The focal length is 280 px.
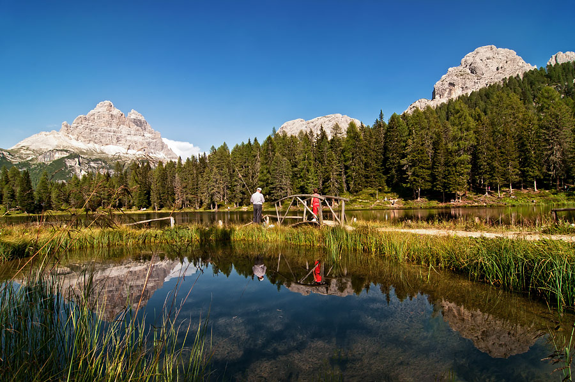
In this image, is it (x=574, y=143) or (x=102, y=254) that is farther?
(x=574, y=143)

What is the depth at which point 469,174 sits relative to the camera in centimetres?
6275

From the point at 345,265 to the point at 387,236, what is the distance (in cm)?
261

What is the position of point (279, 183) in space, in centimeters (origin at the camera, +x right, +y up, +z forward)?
(-194, 194, 6788)

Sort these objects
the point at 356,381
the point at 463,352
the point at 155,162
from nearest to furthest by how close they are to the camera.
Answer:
the point at 155,162 → the point at 356,381 → the point at 463,352

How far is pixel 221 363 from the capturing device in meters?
4.32

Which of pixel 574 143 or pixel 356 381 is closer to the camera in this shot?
pixel 356 381

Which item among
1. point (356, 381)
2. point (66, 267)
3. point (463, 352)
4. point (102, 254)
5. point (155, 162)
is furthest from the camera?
point (102, 254)

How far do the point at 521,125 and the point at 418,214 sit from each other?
159 ft

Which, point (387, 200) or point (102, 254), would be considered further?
point (387, 200)

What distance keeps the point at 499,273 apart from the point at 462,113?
276 feet

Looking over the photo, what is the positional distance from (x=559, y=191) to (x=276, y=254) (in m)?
62.1

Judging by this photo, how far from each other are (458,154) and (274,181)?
143 feet

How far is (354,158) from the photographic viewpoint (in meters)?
73.3

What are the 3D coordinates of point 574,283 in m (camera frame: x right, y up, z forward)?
(6.07, -1.97, 5.91)

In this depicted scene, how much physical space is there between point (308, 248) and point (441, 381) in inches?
386

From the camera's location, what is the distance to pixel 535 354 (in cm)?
440

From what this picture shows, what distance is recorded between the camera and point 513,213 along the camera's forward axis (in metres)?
27.8

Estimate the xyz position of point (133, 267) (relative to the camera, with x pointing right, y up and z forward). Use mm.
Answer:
(-5755, -2860, 10469)

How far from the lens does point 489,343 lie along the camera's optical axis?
4.80m

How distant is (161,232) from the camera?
16.4 meters

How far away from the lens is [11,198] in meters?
67.6

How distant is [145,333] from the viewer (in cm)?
513
